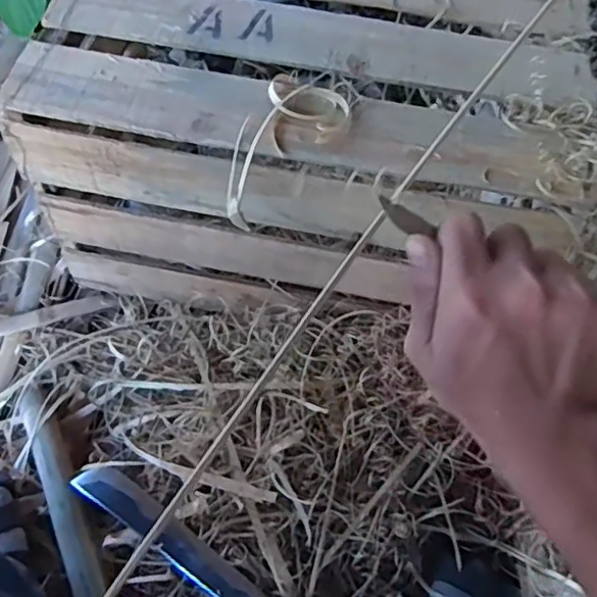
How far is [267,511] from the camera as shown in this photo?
0.69 m

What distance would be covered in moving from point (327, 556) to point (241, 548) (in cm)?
9.5

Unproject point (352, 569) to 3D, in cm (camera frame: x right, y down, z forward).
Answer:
(5.7, 29.7, 68.7)

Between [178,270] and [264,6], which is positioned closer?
[264,6]

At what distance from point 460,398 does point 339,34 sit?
18.42 inches

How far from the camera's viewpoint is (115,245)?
0.75 metres

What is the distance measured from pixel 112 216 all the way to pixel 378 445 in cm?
40.5

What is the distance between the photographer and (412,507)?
724 millimetres

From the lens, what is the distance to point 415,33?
639 mm

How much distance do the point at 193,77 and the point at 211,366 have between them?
0.36 m

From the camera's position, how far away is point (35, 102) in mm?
566

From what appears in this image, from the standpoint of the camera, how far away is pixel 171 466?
27.48 inches

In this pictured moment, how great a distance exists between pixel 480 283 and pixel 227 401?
0.51m

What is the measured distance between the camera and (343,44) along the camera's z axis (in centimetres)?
62.8

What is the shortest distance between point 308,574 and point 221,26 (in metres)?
0.61

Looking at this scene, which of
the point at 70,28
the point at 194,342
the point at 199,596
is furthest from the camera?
the point at 194,342

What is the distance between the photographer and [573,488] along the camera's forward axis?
11.28 inches

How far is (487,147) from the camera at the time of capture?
22.63 inches

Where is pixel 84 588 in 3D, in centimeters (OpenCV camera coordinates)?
(-23.3, 31.2, 64.9)

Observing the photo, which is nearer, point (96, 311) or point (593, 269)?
point (593, 269)

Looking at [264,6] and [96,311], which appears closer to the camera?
[264,6]

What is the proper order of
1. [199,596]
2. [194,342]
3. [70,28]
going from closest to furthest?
1. [70,28]
2. [199,596]
3. [194,342]

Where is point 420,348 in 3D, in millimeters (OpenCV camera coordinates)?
(60, 24, 306)
